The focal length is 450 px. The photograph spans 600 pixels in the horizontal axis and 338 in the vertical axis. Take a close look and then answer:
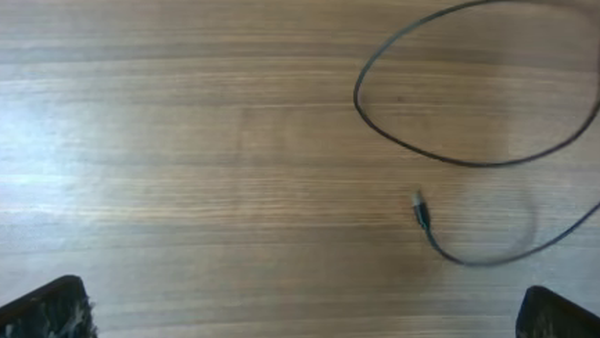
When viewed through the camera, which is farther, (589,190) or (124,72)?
(589,190)

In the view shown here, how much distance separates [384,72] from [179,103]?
0.614ft

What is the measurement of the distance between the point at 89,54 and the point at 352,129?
23.8cm

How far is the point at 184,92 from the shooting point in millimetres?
392

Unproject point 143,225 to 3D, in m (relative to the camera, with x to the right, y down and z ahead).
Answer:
(-0.131, 0.047, 0.382)

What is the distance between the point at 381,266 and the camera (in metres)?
0.401

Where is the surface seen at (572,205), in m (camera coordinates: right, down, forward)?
(0.261, 0.035, 0.424)

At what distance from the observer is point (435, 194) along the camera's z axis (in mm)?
410

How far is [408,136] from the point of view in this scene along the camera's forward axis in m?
0.411

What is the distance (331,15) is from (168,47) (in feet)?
0.494

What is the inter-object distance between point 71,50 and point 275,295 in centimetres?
27.3

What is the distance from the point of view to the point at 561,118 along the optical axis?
0.428 metres

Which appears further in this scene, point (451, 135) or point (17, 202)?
point (451, 135)

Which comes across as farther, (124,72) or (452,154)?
(452,154)

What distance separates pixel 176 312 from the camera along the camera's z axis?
38.0cm

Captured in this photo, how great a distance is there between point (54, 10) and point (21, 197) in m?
0.162

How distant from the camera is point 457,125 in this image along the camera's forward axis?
41.6 centimetres

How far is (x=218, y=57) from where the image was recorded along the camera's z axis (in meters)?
0.396

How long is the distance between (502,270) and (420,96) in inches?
6.98

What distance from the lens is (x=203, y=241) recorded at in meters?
0.386

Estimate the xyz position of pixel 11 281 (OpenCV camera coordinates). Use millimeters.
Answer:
(-231, 90, 368)
